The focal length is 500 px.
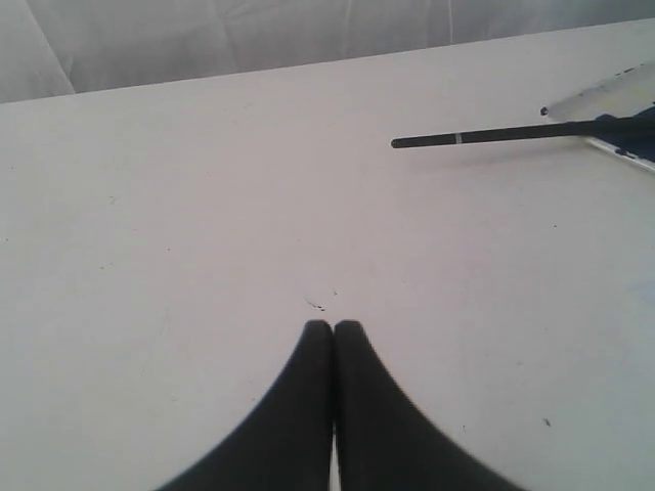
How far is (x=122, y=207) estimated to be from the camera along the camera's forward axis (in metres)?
0.47

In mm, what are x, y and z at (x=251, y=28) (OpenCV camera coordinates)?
(-108, -281, 730)

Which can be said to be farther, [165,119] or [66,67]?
[66,67]

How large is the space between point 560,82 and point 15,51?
29.44 inches

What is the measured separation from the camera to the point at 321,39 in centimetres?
73.9

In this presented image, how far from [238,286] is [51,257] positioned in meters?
0.18

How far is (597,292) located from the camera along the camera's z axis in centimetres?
31.3

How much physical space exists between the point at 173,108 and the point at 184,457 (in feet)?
1.58

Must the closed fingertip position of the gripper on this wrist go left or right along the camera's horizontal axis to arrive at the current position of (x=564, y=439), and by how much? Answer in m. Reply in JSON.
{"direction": "right", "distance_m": 0.113}

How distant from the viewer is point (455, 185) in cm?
42.3

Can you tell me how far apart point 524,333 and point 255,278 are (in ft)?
0.60

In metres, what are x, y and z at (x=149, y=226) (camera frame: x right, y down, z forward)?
(-0.153, 0.003, 0.440)

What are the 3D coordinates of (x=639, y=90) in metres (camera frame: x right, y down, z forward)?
(0.306, -0.129, 0.497)

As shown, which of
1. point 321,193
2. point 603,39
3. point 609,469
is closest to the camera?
point 609,469

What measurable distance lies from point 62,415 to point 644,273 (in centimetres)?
36.3

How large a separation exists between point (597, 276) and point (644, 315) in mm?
36

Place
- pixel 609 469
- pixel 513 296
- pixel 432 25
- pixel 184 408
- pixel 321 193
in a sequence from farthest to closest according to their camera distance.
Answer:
1. pixel 432 25
2. pixel 321 193
3. pixel 513 296
4. pixel 184 408
5. pixel 609 469

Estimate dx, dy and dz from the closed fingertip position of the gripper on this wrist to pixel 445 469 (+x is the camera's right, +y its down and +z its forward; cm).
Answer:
(1.3, -0.1, -5.6)

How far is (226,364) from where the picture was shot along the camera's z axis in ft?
1.01

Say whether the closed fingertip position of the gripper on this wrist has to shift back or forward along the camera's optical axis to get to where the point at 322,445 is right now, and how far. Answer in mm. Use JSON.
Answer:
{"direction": "back", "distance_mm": 46}

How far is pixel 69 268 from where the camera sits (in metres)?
0.41

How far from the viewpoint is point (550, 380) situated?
0.889 feet

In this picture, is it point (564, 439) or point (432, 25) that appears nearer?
point (564, 439)

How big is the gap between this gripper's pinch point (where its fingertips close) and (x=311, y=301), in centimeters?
22.3

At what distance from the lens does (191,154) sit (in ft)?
1.77

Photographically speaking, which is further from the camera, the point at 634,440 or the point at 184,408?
the point at 184,408

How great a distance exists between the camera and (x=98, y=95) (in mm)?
727
